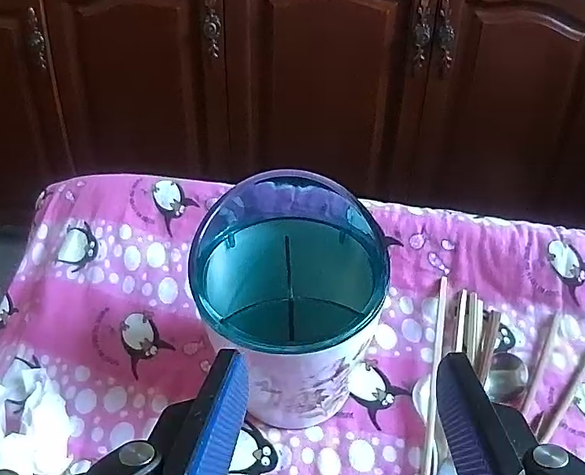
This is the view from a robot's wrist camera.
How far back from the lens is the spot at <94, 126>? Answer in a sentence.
The camera is 40.2 inches from the spot at <94, 126>.
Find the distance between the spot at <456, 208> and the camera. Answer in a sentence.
The camera is 42.6 inches from the spot at <456, 208>.
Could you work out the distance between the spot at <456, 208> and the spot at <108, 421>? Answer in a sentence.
I'd say 37.0 inches.
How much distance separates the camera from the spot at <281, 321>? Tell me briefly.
Roughly 11.6 inches.
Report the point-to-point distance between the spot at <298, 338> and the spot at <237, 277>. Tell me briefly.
Roughly 2.3 inches in a straight line.
